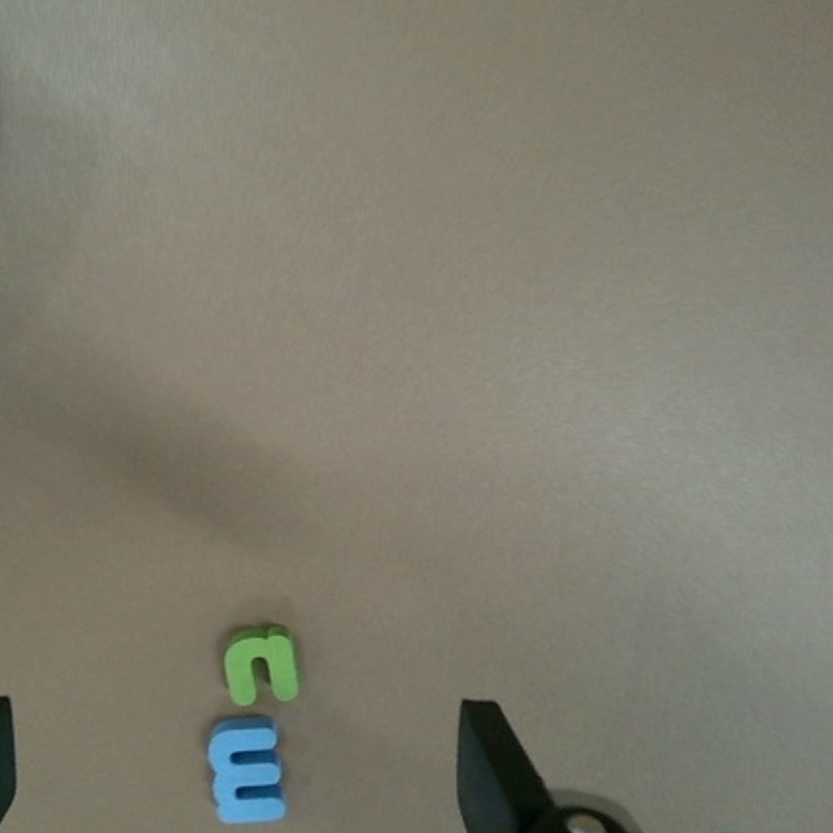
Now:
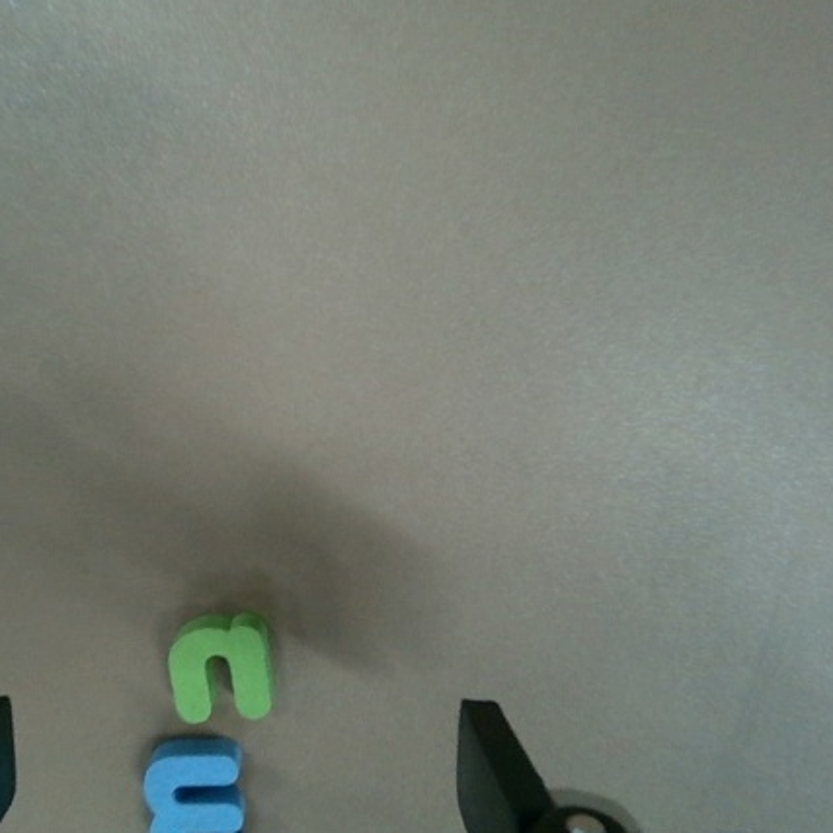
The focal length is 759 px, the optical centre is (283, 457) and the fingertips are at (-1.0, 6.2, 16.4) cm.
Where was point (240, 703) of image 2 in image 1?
[276, 690]
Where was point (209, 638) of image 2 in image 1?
[253, 645]
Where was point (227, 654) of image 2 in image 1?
[265, 655]
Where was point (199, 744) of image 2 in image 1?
[247, 721]
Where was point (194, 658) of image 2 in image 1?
[242, 659]
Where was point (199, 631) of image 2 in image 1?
[246, 639]
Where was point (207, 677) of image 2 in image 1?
[252, 673]
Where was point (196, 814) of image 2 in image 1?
[246, 772]
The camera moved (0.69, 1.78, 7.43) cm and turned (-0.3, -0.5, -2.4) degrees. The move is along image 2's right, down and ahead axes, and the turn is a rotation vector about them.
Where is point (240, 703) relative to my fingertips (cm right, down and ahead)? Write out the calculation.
Same point in image 1: (276, 690)
Lens distortion: small
Corrected for the turn = (276, 690) rotated by (0.3, 0.5, 2.4) degrees = (273, 685)
Parallax in x = 273 - 240 = 33 px
Pixels from centre = 273 - 283 = -10 px
Depth = (focal length · move right - pixels from centre · move ahead) / parallax = (759 · 0.69 - (-10) · 7.43) / 33 = (523.71 - (-74.3)) / 33 = 598.01 / 33 = 18.1 cm
Right of the camera = (x - centre x) · depth / focal length = (240 - 283) · 18.1 / 759 = -1.0 cm
Down from the camera = (y - centre y) · depth / focal length = (703 - 457) · 18.1 / 759 = 5.9 cm
Offset = (right, down, depth) - fingertips = (-1.0, 5.9, 18.1) - (-1.0, 6.2, 16.4) = (0.0, -0.3, 1.7) cm
Would closing now pinch that exact spot? no
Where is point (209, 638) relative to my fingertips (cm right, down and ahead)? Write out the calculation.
Same point in image 1: (253, 645)
Lens distortion: small
Corrected for the turn = (253, 645) rotated by (0.3, 0.5, 2.4) degrees = (252, 639)
Parallax in x = 252 - 209 = 43 px
Pixels from centre = 252 - 283 = -31 px
Depth = (focal length · move right - pixels from centre · move ahead) / parallax = (759 · 0.69 - (-31) · 7.43) / 43 = (523.71 - (-230.33)) / 43 = 754.04 / 43 = 17.5 cm
Right of the camera = (x - centre x) · depth / focal length = (209 - 283) · 17.5 / 759 = -1.7 cm
Down from the camera = (y - centre y) · depth / focal length = (638 - 457) · 17.5 / 759 = 4.2 cm
Offset = (right, down, depth) - fingertips = (-1.7, 4.2, 17.5) - (-1.0, 6.2, 16.4) = (-0.7, -2.0, 1.1) cm
Would closing now pinch that exact spot? no
